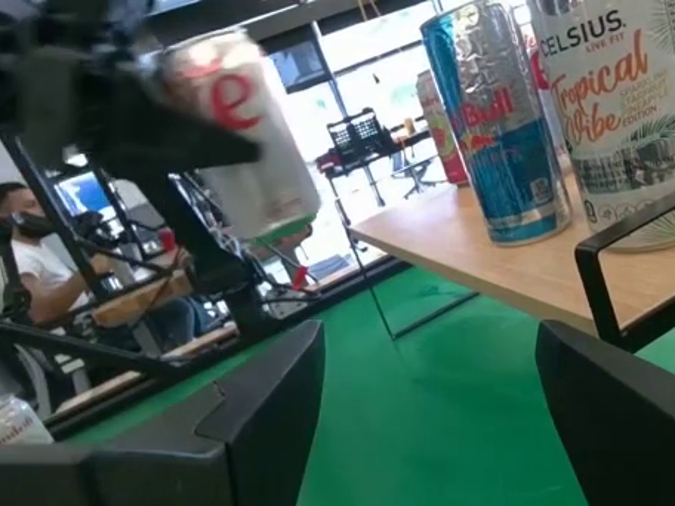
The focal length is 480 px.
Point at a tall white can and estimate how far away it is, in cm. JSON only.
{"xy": [219, 74], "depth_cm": 25.4}
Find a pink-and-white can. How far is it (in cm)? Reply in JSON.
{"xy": [3, 422], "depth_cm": 46.3}
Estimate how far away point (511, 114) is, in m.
0.260
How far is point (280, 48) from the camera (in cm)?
308.4
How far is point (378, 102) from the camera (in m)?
3.305
